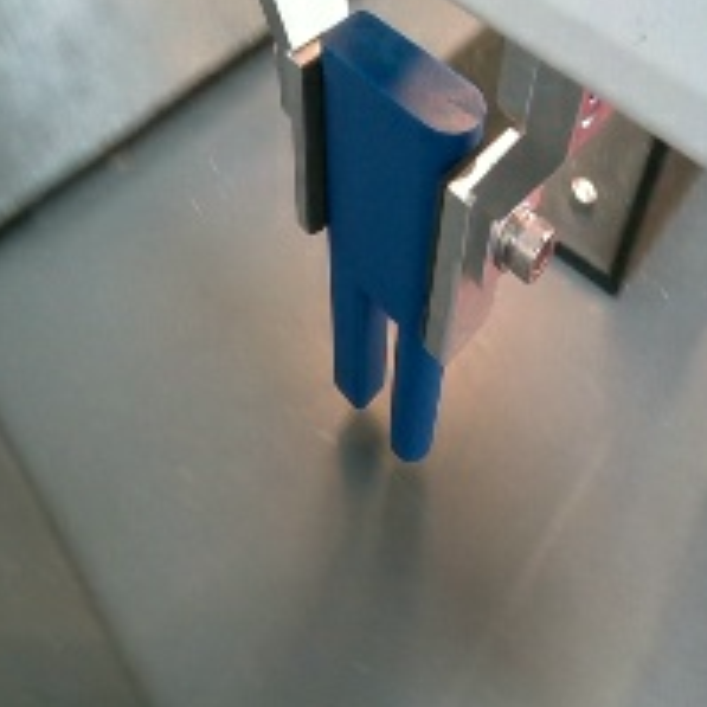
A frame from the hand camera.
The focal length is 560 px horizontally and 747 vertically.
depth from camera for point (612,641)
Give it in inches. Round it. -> ~7 inches
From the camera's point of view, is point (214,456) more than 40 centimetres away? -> no
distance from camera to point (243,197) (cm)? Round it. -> ~27 centimetres
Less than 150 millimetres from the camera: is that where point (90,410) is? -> no
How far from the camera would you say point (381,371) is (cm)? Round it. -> ~19 centimetres
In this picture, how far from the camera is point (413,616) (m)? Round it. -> ~0.17 metres
